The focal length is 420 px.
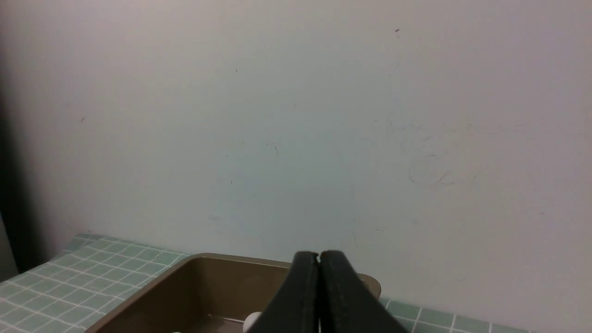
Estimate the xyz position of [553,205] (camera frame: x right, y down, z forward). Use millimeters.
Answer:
(306, 39, 519)

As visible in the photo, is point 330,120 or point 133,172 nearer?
point 330,120

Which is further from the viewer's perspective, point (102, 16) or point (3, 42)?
point (3, 42)

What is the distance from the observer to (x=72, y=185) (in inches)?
38.29

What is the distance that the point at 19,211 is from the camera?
1124mm

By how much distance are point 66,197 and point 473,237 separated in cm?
90.3

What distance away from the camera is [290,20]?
1.978 ft

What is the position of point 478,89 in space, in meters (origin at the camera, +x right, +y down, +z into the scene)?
(0.214, -0.104, 0.518)

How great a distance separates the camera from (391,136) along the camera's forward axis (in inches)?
23.08

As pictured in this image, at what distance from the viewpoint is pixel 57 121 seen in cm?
92.3

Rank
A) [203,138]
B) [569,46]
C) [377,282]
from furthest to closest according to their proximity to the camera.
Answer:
[203,138] → [377,282] → [569,46]

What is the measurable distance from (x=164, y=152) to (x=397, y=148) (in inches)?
17.80

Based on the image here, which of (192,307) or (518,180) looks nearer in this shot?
(518,180)

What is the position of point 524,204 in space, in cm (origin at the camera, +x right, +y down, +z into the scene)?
(27.8, 3.8, 53.4)

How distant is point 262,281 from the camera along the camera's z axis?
2.004ft

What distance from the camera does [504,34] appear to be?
1.605 feet

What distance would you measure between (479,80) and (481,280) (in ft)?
0.909

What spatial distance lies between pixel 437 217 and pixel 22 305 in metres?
0.727

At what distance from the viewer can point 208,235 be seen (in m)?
0.819

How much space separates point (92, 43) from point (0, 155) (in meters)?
0.514

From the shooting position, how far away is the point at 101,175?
91.3cm

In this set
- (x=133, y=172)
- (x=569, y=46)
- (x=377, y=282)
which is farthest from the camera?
(x=133, y=172)

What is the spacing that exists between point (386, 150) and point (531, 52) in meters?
0.211
